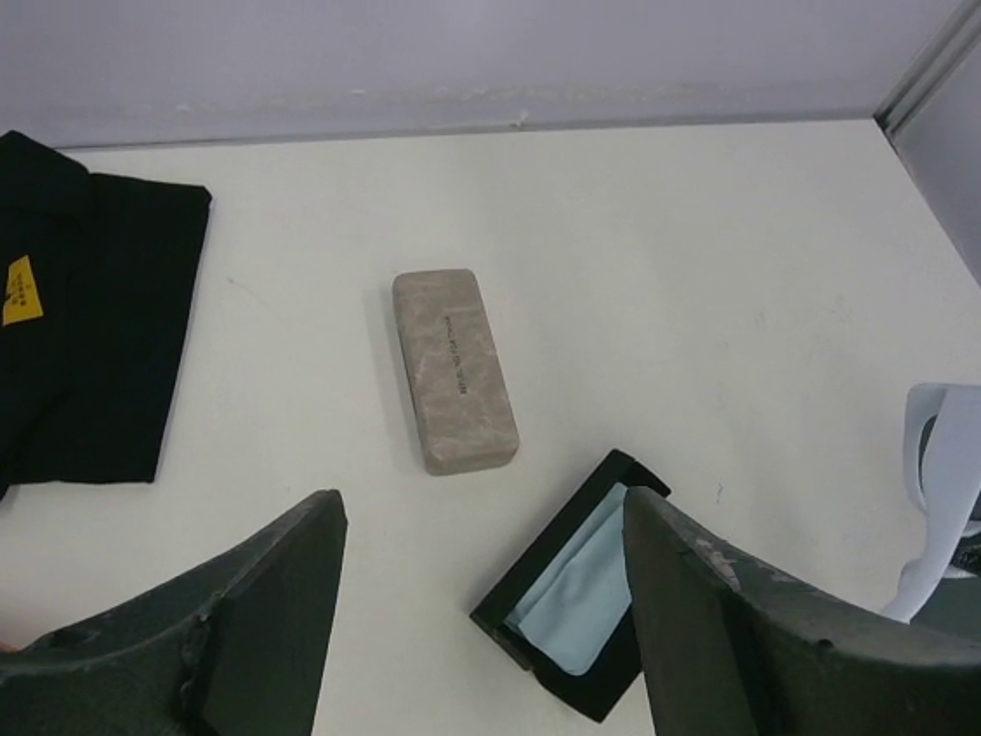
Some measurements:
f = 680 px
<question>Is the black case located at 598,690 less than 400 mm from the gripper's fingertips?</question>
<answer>yes</answer>
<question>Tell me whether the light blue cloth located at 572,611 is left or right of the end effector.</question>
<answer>right</answer>
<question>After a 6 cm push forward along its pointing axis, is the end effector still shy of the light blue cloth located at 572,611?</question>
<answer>yes</answer>
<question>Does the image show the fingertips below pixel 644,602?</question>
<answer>no</answer>
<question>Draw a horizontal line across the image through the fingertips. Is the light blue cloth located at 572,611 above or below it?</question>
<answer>below</answer>
